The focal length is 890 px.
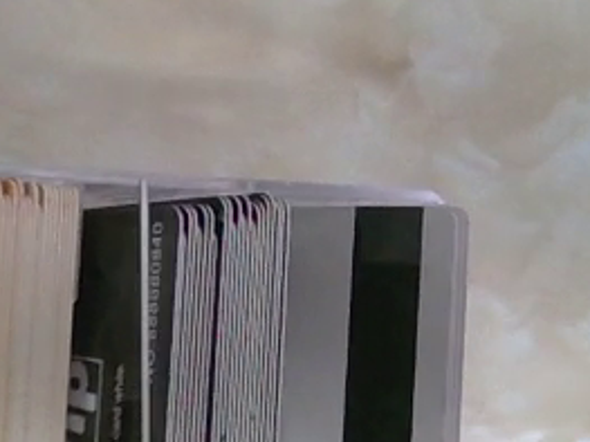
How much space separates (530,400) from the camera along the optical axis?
0.808 ft

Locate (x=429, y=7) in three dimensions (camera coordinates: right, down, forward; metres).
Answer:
(0.034, -0.056, 0.244)

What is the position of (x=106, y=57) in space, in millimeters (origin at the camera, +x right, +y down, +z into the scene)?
(-46, -40, 212)

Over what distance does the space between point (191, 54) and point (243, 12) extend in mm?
18

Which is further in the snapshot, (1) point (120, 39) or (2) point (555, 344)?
(2) point (555, 344)

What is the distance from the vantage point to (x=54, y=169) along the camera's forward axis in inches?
8.08

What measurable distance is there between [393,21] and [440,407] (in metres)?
0.116

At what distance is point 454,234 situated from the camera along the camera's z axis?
165 mm

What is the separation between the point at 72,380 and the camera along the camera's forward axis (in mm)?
154

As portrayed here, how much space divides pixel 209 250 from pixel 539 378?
0.437 ft

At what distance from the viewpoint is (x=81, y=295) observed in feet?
0.508

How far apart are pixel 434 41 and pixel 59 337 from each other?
139 mm

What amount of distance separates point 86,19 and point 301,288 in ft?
0.315

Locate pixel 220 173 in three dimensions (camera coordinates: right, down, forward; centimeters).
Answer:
(-1.9, -1.2, 22.0)

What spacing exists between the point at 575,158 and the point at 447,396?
11.7cm

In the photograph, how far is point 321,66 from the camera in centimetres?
23.2

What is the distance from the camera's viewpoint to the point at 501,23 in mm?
251

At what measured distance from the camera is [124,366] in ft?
0.474

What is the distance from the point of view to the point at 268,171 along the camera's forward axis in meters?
0.224
